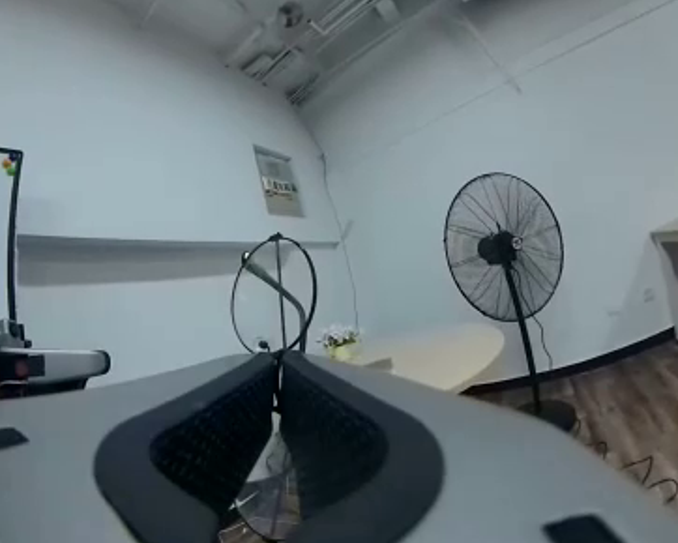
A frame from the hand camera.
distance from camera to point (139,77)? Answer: 3.7 ft.
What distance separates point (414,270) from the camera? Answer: 8.0 ft.
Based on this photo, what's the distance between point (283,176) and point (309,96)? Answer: 3.9 ft.
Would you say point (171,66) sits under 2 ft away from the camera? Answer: No.
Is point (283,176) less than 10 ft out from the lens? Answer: Yes.
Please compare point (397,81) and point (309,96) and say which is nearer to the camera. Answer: Point (397,81).
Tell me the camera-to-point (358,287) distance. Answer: 8.9 ft.
